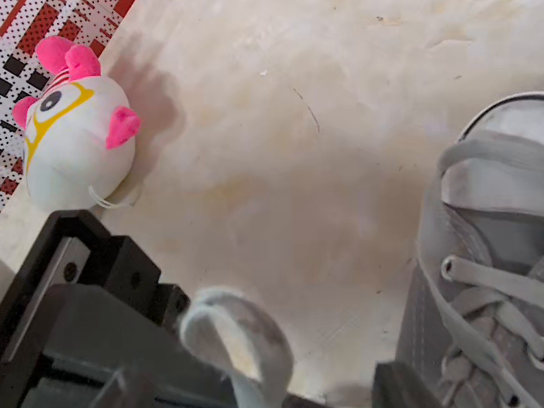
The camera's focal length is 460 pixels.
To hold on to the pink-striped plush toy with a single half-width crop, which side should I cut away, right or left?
Right

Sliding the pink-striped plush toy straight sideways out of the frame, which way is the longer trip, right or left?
Right

